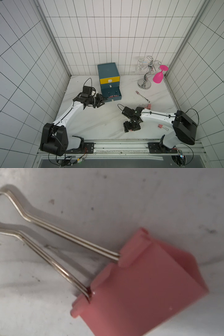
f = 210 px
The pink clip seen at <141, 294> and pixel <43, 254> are 4.3 centimetres apart.
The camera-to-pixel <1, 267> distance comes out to 9.4 centimetres.
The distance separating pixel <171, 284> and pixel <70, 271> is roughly 4.1 centimetres.
